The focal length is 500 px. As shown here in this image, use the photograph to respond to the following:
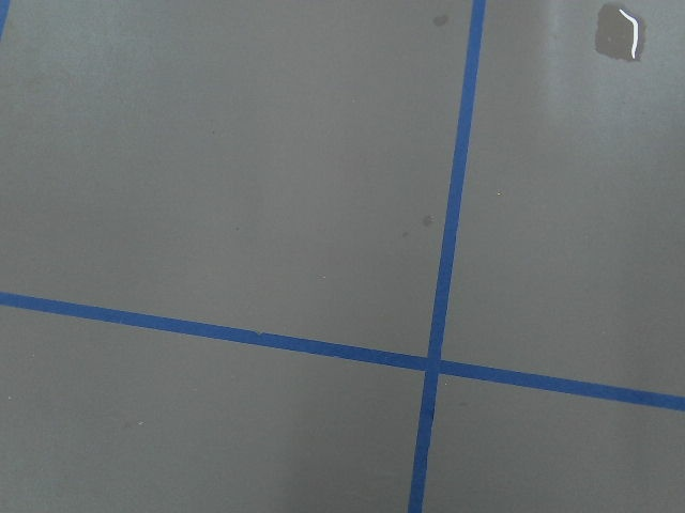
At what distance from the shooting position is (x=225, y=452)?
14.75 inches

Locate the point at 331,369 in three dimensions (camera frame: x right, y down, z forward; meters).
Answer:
(-0.009, 0.084, 0.377)

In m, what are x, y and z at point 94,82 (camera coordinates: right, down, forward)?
(-0.207, -0.147, 0.413)

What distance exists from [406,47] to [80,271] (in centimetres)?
31.7

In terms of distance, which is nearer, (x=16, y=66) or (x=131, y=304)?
(x=131, y=304)

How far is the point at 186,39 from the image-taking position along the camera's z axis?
413 millimetres

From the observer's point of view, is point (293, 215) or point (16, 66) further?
point (16, 66)

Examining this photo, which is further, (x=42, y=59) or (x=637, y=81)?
(x=42, y=59)

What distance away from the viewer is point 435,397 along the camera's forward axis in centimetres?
37.0

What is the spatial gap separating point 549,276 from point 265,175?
23.2 cm

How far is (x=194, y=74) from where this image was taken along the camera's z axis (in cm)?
40.9

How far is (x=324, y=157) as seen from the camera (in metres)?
0.40

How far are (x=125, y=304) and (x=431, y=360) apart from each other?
9.52 inches

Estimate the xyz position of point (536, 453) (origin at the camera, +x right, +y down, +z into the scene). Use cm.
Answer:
(14.1, 14.2, 36.2)

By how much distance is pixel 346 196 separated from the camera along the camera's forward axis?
1.281ft

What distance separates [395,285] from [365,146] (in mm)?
113

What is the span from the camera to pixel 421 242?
1.257ft

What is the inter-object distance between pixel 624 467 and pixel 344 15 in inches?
16.05

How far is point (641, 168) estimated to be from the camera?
0.38 meters

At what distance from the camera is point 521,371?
369 mm

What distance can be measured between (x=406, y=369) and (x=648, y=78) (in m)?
0.29
